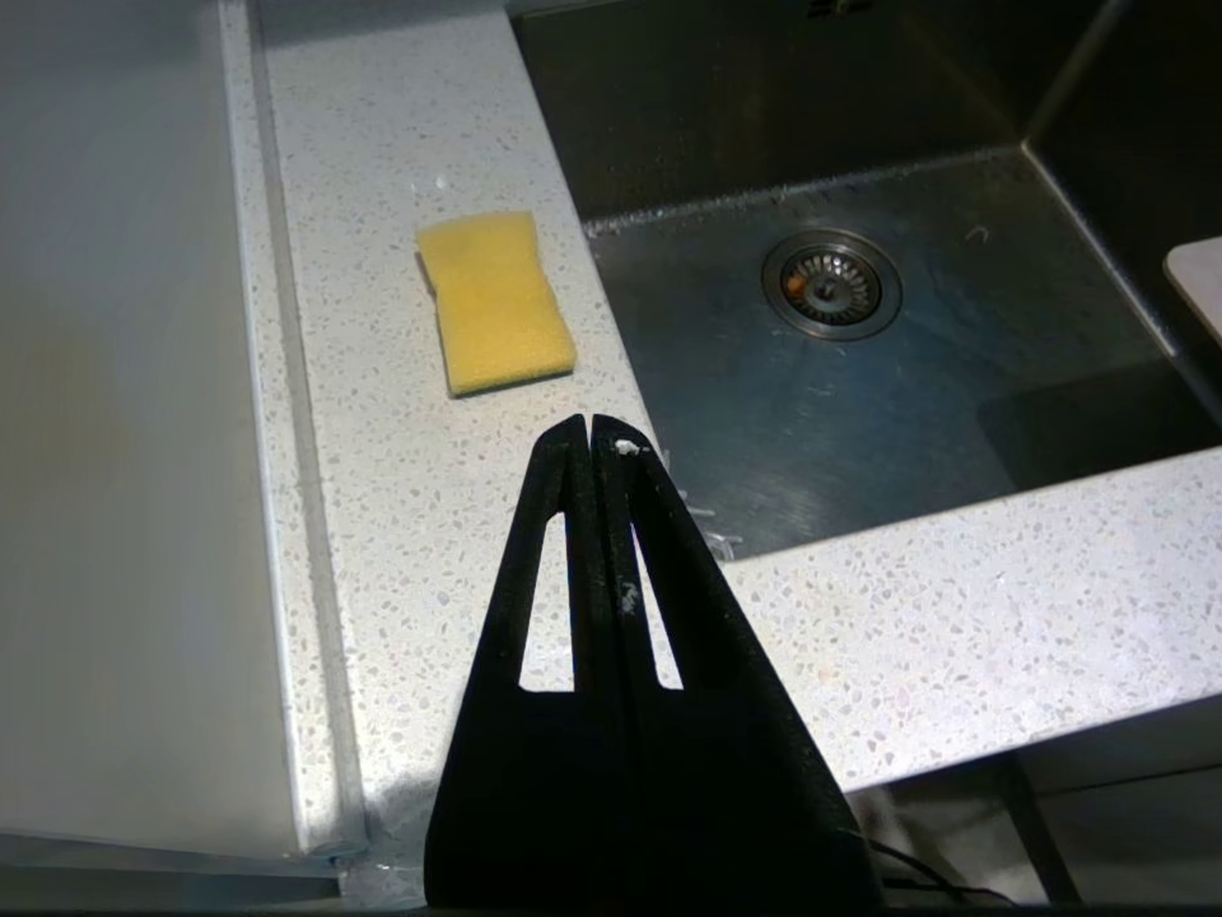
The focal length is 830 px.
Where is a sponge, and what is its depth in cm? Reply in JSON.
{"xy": [494, 301], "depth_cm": 39.1}
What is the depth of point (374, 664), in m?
0.34
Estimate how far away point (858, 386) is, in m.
0.66
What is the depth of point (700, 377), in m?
0.67
